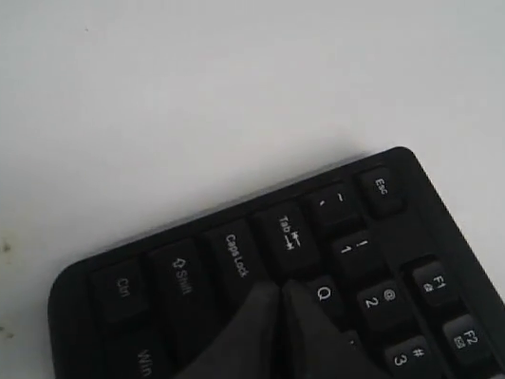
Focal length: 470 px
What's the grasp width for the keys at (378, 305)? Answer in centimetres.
About 1.4 cm
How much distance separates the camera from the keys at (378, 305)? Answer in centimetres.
About 15.1 cm
